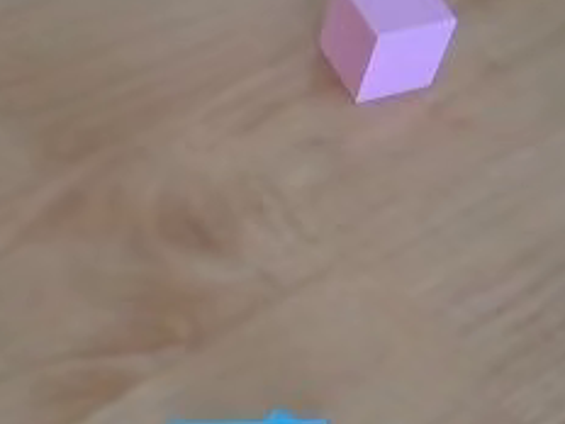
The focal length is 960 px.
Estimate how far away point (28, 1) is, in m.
0.343
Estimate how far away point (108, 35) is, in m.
0.336
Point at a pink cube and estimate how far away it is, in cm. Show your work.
Location: (388, 30)
Endpoints: (323, 46), (454, 15)
Size in pixels = sqrt((454 - 323)^2 + (46 - 15)^2) = 135 px
Actual size: about 4.5 cm
Depth = focal length * actual size / size in pixels = 960 * 4.5 / 135 = 32.0 cm
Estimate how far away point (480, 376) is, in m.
0.274
